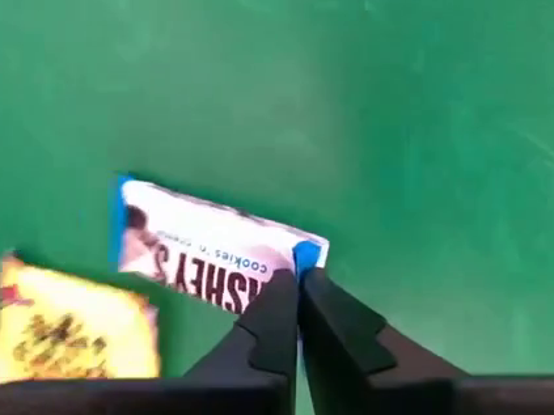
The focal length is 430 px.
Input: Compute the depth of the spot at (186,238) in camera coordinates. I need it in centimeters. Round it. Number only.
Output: 14
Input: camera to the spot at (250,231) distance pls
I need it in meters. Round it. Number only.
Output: 0.13
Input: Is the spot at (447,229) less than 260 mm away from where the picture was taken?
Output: Yes.
